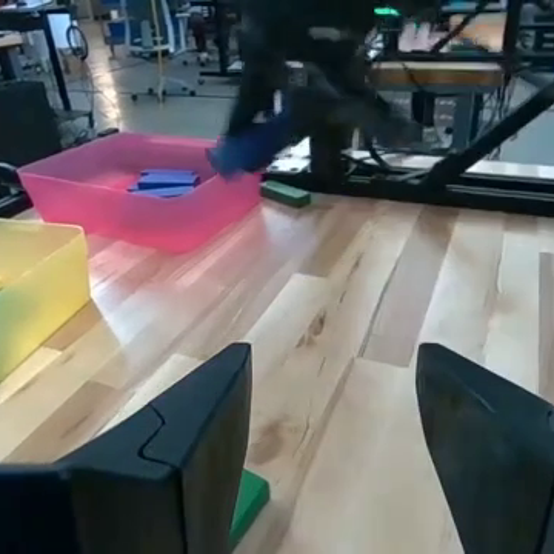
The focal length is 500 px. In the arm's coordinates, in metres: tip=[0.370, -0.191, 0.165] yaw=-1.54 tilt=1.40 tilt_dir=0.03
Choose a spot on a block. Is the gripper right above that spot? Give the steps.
Block: pixel (237, 150)
Spot straight below the gripper: below the picture
Error right in the picture: about -0.052 m
Error up in the picture: about 0.270 m
Picture right, in the arm's axes = (cos(yaw), sin(yaw)) = (cos(-1.54), sin(-1.54)) = (0.031, -1.000)
Picture up, in the arm's axes = (-sin(yaw), cos(yaw)) = (1.000, 0.031)
Move = error right * picture right + error up * picture up = -0.052 * (0.031, -1.000) + 0.270 * (1.000, 0.031) = (0.268, 0.060) m
Target = tip + move = (0.370, -0.191) + (0.268, 0.060) = (0.638, -0.131) m
Distance to move = sqrt(0.268^2 + 0.060^2) = 0.275 m
Lined up (within 0.02 m)? 0.275 >= 0.02, so no
